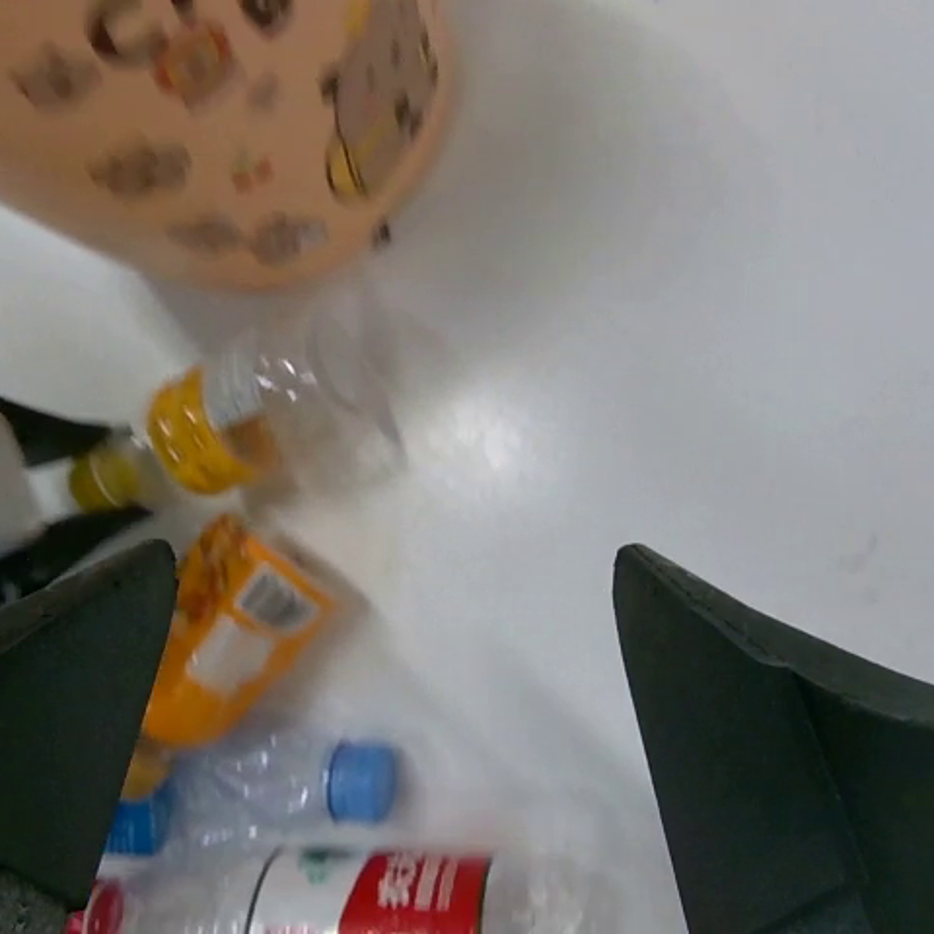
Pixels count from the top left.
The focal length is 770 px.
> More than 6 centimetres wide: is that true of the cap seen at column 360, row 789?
No
